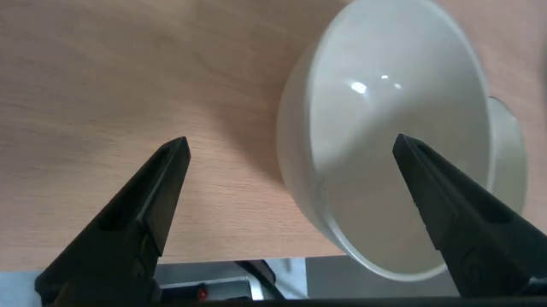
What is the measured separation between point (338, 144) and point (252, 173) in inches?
2.57

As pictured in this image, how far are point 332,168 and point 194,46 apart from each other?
0.369ft

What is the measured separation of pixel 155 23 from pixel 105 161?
0.072m

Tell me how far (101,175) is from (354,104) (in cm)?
15.4

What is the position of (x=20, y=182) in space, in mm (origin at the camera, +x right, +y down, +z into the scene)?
(-100, 10, 108)

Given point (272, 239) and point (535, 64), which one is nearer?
point (272, 239)

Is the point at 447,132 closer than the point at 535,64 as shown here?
Yes

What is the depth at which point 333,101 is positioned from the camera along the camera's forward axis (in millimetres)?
183

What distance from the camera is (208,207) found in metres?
0.147

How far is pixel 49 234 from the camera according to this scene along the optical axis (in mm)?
113

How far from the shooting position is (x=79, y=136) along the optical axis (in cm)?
11.9

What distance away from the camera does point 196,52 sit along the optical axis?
147mm

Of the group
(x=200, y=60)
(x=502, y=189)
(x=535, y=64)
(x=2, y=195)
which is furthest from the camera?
(x=535, y=64)

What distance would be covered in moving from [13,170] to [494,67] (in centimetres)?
44.8

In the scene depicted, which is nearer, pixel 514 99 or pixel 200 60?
pixel 200 60

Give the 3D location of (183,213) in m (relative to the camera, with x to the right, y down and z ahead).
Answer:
(-0.046, 0.029, 0.140)

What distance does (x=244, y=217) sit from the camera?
15.8cm

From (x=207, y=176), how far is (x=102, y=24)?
3.38 inches

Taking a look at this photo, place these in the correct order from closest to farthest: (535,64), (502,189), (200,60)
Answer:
(200,60) → (502,189) → (535,64)

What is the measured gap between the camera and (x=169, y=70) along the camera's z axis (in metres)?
0.139

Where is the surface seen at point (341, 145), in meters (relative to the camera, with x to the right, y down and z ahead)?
(0.046, -0.008, 0.189)

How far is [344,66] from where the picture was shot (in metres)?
0.173

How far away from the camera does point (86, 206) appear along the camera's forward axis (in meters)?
0.119
